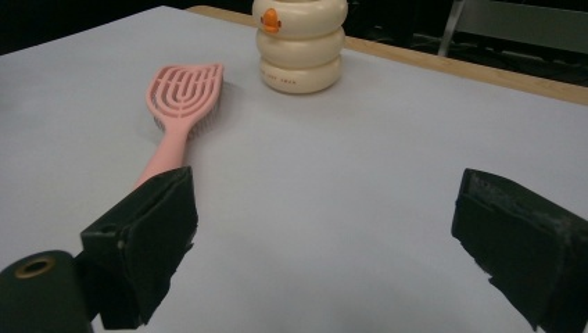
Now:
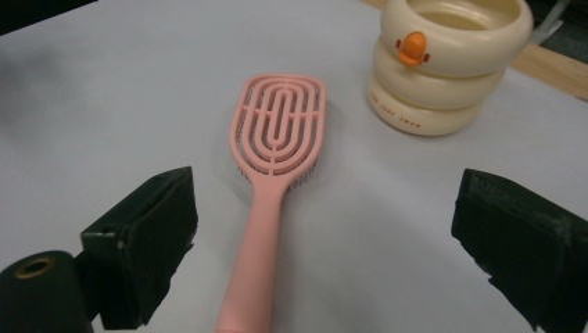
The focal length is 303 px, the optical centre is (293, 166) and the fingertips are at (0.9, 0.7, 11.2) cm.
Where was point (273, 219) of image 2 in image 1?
[180, 141]
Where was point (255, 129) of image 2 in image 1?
[167, 92]
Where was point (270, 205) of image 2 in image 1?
[178, 134]
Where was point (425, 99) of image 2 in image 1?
[293, 59]
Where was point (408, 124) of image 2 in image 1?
[287, 83]
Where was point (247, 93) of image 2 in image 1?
[161, 73]
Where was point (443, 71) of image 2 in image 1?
[296, 33]
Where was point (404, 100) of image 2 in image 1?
[280, 65]
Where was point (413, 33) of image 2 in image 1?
[268, 10]
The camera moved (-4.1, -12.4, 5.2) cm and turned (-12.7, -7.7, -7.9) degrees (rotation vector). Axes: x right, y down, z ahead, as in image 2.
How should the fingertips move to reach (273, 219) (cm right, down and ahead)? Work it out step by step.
In image 1: (180, 141)
Lens distortion: small
Corrected for the turn = (180, 141) rotated by (12.7, 7.7, 7.9) degrees = (229, 61)
Parallax in y = 61 - 219 = -158 px
Pixels from centre = 61 - 166 = -105 px
Depth = (focal length · move down - pixels from centre · move ahead) / parallax = (303 · (-12.4) - (-105) · 5.2) / (-158) = (-3757.2 - (-546)) / (-158) = -3211.2 / (-158) = 20.3 cm
Right of the camera = (x - centre x) · depth / focal length = (273 - 293) · 20.3 / 303 = -1.3 cm
Down from the camera = (y - centre y) · depth / focal length = (219 - 166) · 20.3 / 303 = 3.6 cm
Offset = (right, down, depth) - fingertips = (-1.3, 3.6, 20.3) - (0.9, 0.7, 11.2) = (-2.2, 2.9, 9.1) cm
Between the fingers? no
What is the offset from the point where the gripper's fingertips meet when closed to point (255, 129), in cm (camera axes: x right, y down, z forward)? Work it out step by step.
In image 1: (167, 92)
Lens distortion: small
Corrected for the turn = (167, 92) rotated by (12.7, 7.7, 7.9) degrees = (220, 6)
Parallax in y = 6 - 129 = -123 px
Pixels from centre = 6 - 166 = -160 px
Depth = (focal length · move down - pixels from centre · move ahead) / parallax = (303 · (-12.4) - (-160) · 5.2) / (-123) = (-3757.2 - (-832)) / (-123) = -2925.2 / (-123) = 23.8 cm
Right of the camera = (x - centre x) · depth / focal length = (255 - 293) · 23.8 / 303 = -3.0 cm
Down from the camera = (y - centre y) · depth / focal length = (129 - 166) · 23.8 / 303 = -2.9 cm
Offset = (right, down, depth) - fingertips = (-3.0, -2.9, 23.8) - (0.9, 0.7, 11.2) = (-3.9, -3.6, 12.6) cm
Between the fingers? no
